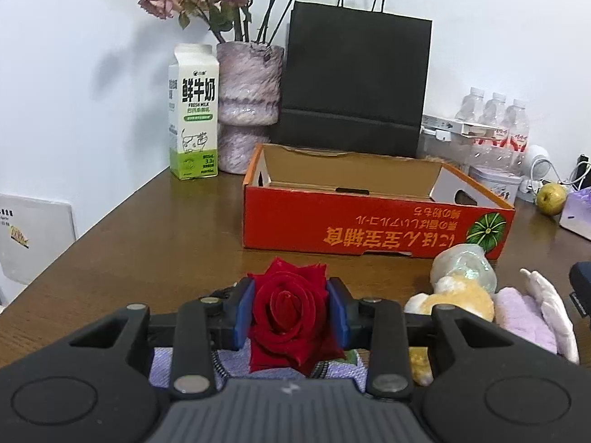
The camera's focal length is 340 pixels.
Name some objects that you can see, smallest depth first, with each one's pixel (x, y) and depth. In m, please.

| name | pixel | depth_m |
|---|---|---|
| purple cloth | [519, 315] | 0.198 |
| yellow plush toy | [465, 293] | 0.213 |
| red cardboard box | [295, 199] | 0.336 |
| milk carton | [194, 72] | 0.505 |
| marbled vase | [250, 74] | 0.540 |
| black paper bag | [353, 79] | 0.554 |
| plastic water bottle | [516, 122] | 0.625 |
| plastic water bottle | [493, 114] | 0.636 |
| plastic water bottle | [472, 106] | 0.642 |

